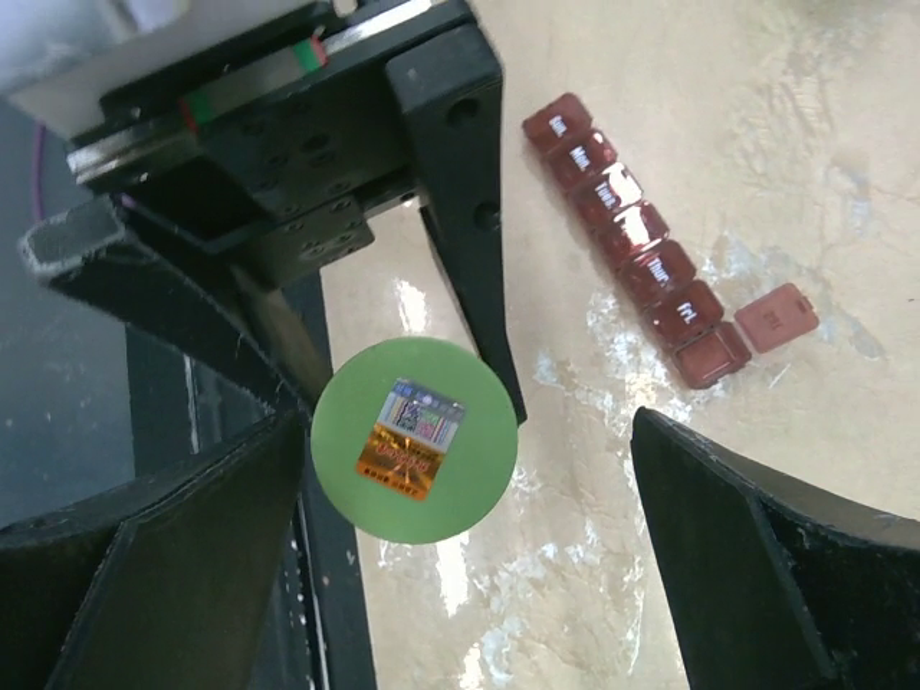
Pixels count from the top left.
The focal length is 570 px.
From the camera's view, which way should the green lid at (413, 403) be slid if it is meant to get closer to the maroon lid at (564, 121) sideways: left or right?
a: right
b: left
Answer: a: right
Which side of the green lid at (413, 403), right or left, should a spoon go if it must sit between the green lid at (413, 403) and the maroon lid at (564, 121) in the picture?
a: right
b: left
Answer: a: right
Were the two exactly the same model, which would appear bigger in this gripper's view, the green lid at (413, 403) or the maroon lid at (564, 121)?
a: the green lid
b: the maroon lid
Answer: a: the green lid
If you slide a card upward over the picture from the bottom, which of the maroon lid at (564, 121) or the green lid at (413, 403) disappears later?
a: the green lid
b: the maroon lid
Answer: b: the maroon lid
